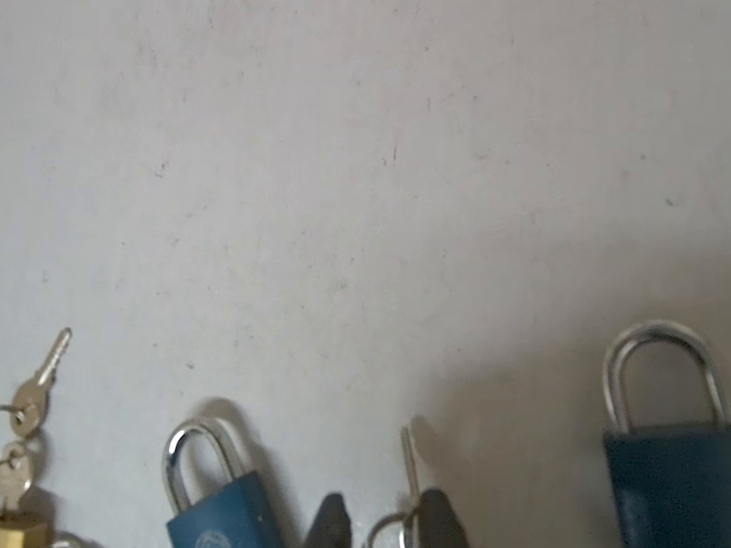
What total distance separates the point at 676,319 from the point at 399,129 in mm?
72

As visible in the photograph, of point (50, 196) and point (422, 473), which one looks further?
point (50, 196)

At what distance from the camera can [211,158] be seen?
151 millimetres

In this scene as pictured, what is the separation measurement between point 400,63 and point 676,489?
0.10 m

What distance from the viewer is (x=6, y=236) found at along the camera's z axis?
184 millimetres

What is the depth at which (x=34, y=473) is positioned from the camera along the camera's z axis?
16.6 centimetres

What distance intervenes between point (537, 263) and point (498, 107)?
3.5 centimetres

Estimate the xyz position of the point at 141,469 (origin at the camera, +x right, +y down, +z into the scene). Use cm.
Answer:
(-6.0, 4.9, 15.2)

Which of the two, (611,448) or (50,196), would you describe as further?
(50,196)

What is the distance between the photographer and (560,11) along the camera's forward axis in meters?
0.11

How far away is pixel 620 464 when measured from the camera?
97mm

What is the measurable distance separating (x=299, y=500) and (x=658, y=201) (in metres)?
0.10

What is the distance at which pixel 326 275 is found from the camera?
133 mm

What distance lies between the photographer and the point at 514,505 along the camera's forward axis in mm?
112

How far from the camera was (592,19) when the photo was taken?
0.364 feet

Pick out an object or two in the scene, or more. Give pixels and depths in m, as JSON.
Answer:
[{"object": "key", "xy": [407, 462], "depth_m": 0.121}]

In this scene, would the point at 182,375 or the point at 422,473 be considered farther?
the point at 182,375

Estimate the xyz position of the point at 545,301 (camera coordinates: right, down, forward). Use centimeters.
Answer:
(3.8, 0.5, 11.1)
